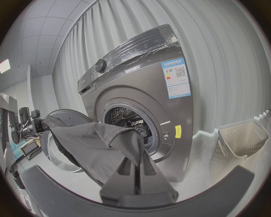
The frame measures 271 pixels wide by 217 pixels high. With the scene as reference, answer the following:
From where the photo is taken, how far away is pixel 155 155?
319 mm

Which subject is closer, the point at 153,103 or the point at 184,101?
the point at 184,101

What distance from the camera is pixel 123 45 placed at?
0.215 meters

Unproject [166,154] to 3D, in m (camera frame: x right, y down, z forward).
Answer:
(0.141, 0.213, 0.287)

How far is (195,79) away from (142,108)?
0.670 metres

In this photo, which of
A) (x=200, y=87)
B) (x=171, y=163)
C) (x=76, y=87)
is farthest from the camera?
(x=76, y=87)

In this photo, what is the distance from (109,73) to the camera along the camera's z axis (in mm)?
267

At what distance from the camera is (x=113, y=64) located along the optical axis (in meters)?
0.244

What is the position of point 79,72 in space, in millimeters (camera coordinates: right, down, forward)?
(-1072, -689, 1089)

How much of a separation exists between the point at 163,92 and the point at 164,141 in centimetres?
19.4

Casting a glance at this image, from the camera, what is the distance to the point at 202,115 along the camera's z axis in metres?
0.636

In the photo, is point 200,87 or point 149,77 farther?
point 200,87

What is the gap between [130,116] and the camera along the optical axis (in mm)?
666

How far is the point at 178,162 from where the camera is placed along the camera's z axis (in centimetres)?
26.9

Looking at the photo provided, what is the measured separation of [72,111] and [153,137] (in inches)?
17.90

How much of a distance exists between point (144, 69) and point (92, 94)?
0.309 meters

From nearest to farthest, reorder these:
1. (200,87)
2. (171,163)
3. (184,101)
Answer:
(184,101) < (171,163) < (200,87)

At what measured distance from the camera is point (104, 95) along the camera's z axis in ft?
1.083

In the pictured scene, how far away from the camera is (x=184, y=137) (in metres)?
0.225

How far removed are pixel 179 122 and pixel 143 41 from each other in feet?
0.946

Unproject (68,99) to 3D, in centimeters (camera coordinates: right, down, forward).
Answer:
(-193.6, -26.3, 165.4)

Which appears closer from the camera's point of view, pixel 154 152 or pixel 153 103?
pixel 153 103

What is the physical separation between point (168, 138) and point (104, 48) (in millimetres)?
1219
